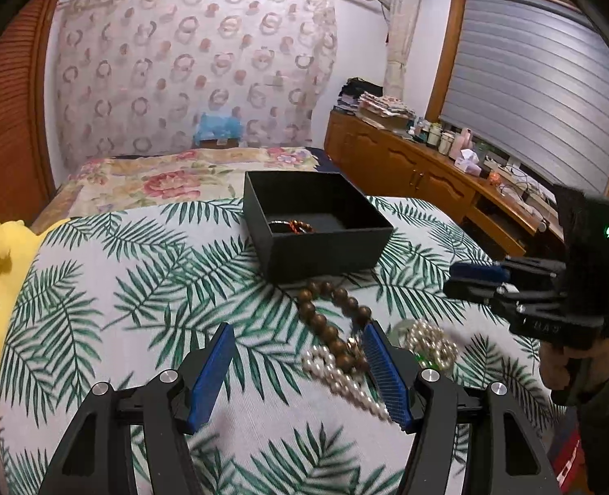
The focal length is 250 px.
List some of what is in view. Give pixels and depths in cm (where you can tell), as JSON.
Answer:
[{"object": "black box", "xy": [321, 246], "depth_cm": 22.0}, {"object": "brown bead bracelet", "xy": [329, 319]}, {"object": "leaf-print cloth", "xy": [137, 295], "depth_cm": 18.6}, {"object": "pearl strand", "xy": [341, 377]}]

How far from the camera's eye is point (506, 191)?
1.085 meters

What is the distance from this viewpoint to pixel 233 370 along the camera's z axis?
159mm

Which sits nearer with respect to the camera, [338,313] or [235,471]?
[235,471]

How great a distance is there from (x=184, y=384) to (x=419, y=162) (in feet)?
5.151

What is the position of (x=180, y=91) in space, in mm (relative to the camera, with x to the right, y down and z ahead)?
(-918, -1193, 1457)

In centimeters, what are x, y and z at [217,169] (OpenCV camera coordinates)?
(-40.7, -37.0, 109.6)

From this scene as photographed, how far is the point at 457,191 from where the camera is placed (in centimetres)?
113.6

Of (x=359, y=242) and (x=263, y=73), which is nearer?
(x=359, y=242)

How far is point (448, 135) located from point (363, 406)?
1.755m

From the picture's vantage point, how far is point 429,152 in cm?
135.6

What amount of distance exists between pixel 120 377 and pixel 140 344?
33mm

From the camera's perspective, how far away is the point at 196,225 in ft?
0.907

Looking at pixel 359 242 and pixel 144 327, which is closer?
pixel 144 327

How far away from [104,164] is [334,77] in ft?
6.253

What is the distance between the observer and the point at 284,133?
78.48 inches

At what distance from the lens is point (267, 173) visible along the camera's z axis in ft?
0.947

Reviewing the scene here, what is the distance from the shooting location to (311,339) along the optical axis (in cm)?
19.3
